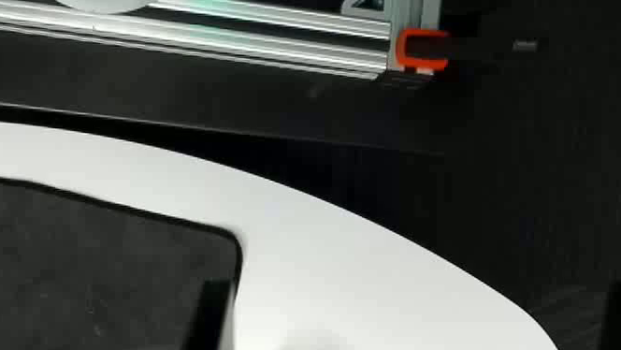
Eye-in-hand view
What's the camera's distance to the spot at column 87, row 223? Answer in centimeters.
Roughly 62 cm from the viewpoint.
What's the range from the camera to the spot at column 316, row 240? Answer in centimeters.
I'd estimate 65 cm.
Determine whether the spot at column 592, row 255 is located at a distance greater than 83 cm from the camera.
yes
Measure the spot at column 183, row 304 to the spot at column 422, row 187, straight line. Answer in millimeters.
My estimate is 892 mm.
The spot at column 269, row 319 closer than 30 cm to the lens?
no
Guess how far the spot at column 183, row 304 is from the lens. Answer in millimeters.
It's 627 mm away.
